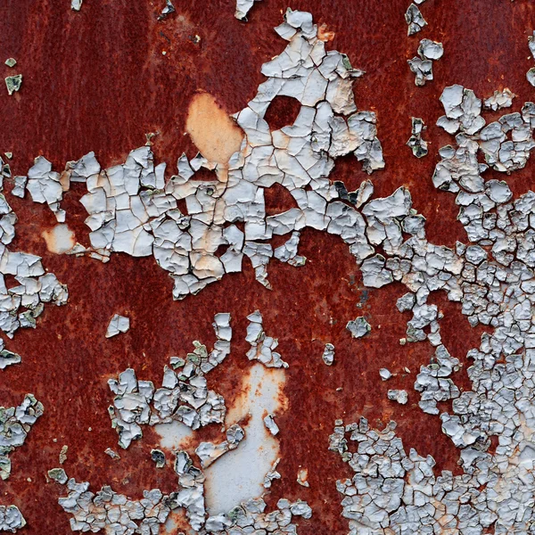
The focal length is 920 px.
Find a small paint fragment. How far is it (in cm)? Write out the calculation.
Location: (417, 138)
Edges: (416, 117), (419, 157)
Size in the image = √((419 - 416)² + (157 - 117)²) = 40 px
Physical size ≈ 2.4 cm
Depth = focal length · physical size / size in the image = 920 · 2.4 / 40 = 55.2 cm
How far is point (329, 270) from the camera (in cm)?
55.9
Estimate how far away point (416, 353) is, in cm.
56.5
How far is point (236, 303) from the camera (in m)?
0.562
